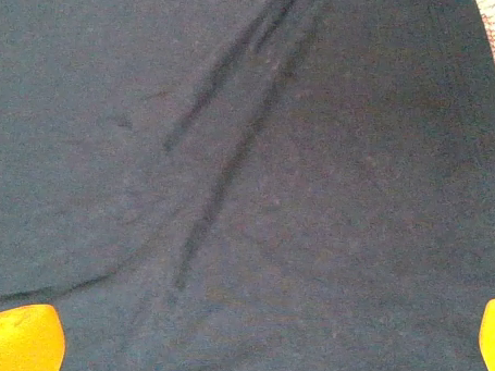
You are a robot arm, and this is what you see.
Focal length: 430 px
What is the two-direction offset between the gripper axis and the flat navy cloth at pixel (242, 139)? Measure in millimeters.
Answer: left: 15 millimeters, then down: 27 millimeters
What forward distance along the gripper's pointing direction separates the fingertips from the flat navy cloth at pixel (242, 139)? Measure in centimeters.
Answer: 17.3 centimeters
